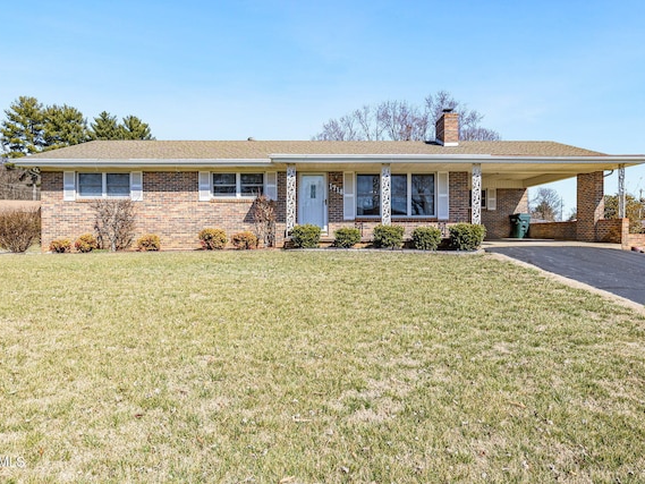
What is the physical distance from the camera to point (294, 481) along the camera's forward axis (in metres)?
2.20

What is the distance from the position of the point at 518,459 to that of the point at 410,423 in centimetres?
68

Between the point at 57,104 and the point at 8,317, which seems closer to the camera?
the point at 8,317

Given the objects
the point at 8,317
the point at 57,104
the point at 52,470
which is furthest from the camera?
the point at 57,104

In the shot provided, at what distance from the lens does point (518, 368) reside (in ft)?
12.3

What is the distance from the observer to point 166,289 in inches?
268

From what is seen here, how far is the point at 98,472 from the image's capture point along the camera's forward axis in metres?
2.28

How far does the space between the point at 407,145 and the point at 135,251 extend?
1013 centimetres

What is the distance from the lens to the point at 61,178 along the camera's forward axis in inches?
543

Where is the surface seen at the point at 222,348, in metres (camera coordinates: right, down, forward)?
(-1.01, 1.09, 4.22)

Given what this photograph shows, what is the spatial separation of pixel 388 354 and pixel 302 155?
916cm

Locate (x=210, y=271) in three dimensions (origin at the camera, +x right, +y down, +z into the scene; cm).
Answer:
(-229, 60, 847)

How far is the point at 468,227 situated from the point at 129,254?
30.9 ft

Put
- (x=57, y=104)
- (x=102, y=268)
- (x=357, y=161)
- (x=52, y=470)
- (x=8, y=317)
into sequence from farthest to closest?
(x=57, y=104) → (x=357, y=161) → (x=102, y=268) → (x=8, y=317) → (x=52, y=470)

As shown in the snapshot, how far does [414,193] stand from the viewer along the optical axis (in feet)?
47.5

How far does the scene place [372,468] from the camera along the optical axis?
231 centimetres

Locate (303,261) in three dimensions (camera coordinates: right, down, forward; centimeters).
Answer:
(-45, 46, 983)

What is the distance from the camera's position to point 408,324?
16.5 ft

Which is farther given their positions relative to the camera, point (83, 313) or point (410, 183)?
point (410, 183)

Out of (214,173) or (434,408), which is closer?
(434,408)

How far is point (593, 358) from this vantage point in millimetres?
3953

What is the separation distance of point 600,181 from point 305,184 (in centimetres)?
990

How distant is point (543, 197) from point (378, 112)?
21.8m
